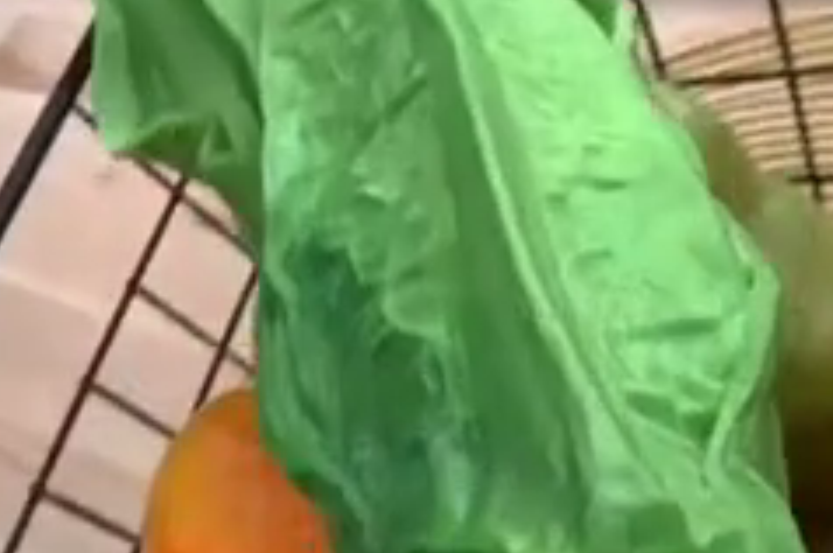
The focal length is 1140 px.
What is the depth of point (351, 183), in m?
0.105
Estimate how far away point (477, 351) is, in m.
0.092
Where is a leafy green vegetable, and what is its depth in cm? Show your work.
Position in the image: (453, 271)
Opposite edges: (298, 482), (780, 301)
Size in pixels = √((780 − 298)² + (482 − 301)²) = 515 px
Physical size ≈ 4.6 cm
Depth = focal length × physical size ÷ size in pixels = 1140 × 4.6 ÷ 515 = 10.2 cm
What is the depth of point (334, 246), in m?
0.103
